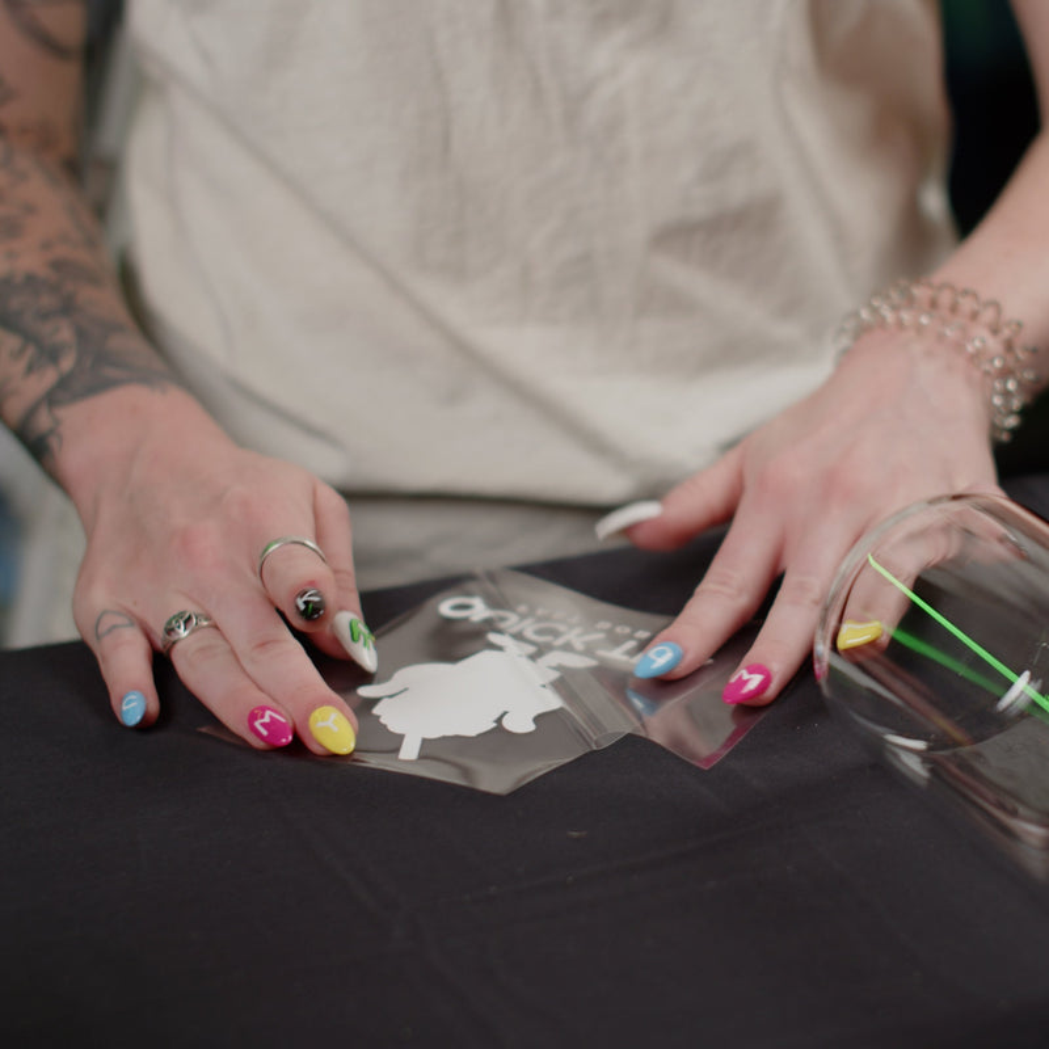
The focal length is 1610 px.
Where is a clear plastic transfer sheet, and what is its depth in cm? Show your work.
Position in the image: (529, 685)
Edges: (336, 685), (761, 712)
Apparent size = √((761 - 336)² + (712 - 685)²) = 426 px
True size ≈ 13.2 cm
Distance from the camera = focal length × true size / apparent size = 1610 × 13.2 / 426 = 49.9 cm
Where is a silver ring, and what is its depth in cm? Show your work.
Position in the image: (286, 542)
Edges: (258, 555), (316, 544)
Apparent size = √((316 - 258)² + (555 - 544)²) = 59 px
True size ≈ 1.9 cm
Distance from the camera = focal length × true size / apparent size = 1610 × 1.9 / 59 = 51.8 cm
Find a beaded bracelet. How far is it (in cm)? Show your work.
Position in the image: (959, 332)
Edges: (875, 295), (1037, 384)
Apparent size = √((1037 - 875)² + (384 - 295)²) = 185 px
True size ≈ 6.8 cm
Distance from the camera = focal length × true size / apparent size = 1610 × 6.8 / 185 = 59.2 cm
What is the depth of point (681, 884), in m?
0.417
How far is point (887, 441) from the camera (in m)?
0.549
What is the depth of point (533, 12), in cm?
60.7
